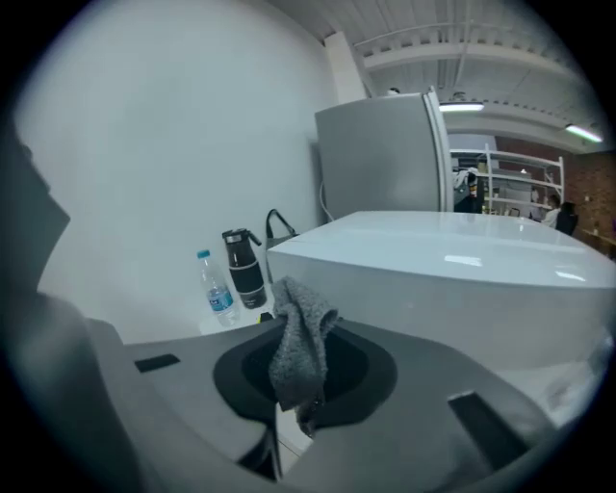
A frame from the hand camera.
can see the grey cloth: Yes
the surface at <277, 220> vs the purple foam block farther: No purple foam block in this image
